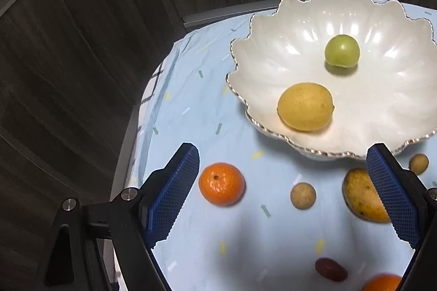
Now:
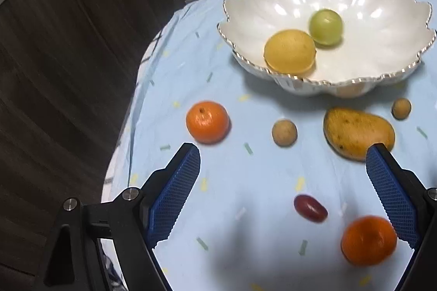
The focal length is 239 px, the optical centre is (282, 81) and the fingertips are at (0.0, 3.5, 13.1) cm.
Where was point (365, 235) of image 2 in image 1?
[381, 289]
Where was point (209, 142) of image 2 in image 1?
[224, 205]
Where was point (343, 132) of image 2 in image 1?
[364, 199]
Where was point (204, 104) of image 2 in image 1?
[218, 168]
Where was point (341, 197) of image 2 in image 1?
[360, 257]
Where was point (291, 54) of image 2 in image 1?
[308, 114]
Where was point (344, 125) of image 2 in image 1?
[365, 192]
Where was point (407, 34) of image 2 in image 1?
[426, 81]
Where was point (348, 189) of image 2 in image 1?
[366, 249]
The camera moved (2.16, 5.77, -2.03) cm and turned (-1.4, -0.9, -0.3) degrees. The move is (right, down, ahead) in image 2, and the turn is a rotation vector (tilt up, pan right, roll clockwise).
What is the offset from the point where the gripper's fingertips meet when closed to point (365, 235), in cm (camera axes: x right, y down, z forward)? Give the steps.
In image 1: (381, 289)
Lens distortion: too large to triangulate
Depth: about 14.5 cm
Right of the camera: about 6.3 cm
Down from the camera: about 11.7 cm
From the fingertips = (right, down, depth) - fingertips = (6.3, 11.7, 14.5) - (0.0, 3.5, 13.1) = (6.3, 8.2, 1.4) cm
Is that point where the fingertips would close? no
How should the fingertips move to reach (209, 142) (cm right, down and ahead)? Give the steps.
In image 1: (224, 205)
Lens distortion: too large to triangulate
Depth: about 24.1 cm
Right of the camera: about -7.8 cm
Down from the camera: about 6.5 cm
From the fingertips = (right, down, depth) - fingertips = (-7.8, 6.5, 24.1) - (0.0, 3.5, 13.1) = (-7.8, 3.0, 11.0) cm
Is that point where the fingertips would close? no
